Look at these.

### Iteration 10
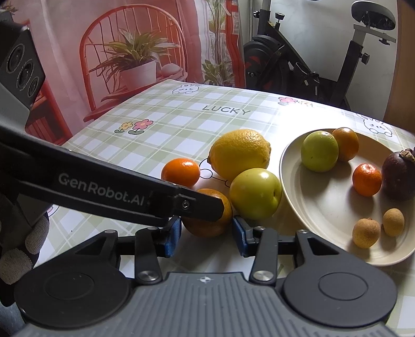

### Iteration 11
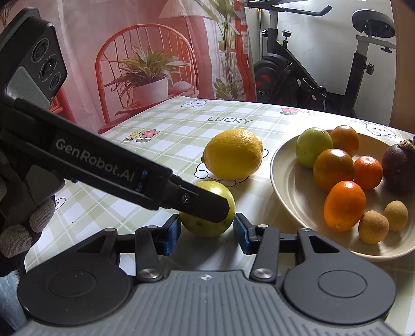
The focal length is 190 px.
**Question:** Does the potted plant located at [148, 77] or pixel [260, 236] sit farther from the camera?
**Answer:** the potted plant located at [148, 77]

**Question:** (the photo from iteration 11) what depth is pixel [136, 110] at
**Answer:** 68.3 cm

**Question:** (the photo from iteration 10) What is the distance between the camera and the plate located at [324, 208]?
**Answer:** 16.7 cm

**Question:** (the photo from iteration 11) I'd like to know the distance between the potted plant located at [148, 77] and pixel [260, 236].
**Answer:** 71.6 cm

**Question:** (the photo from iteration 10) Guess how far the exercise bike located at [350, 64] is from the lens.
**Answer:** 60.2 cm

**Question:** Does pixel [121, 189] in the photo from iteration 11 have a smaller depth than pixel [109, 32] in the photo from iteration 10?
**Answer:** yes

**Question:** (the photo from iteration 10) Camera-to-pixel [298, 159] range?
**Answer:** 21.7 cm

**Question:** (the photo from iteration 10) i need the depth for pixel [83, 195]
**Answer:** 5.8 cm

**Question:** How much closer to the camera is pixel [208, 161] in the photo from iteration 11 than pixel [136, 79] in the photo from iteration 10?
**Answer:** 41.6 cm

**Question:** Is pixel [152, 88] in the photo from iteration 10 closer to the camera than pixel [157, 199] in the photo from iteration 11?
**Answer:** no

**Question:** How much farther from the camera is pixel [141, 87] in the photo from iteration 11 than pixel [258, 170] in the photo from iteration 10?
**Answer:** 48.8 cm

